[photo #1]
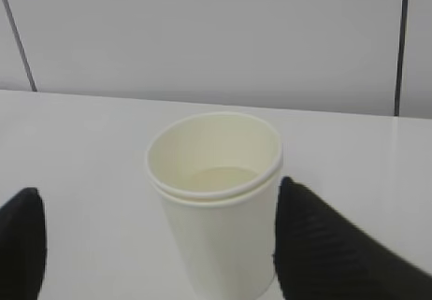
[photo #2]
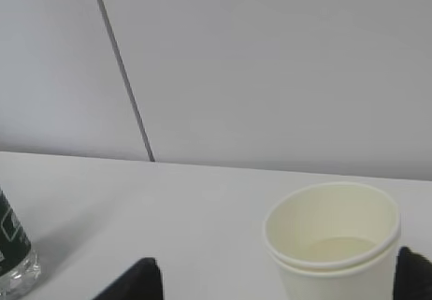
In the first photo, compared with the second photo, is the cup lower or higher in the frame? higher
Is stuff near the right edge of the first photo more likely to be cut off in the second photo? yes
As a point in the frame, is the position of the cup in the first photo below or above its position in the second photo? above
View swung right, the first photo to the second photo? no
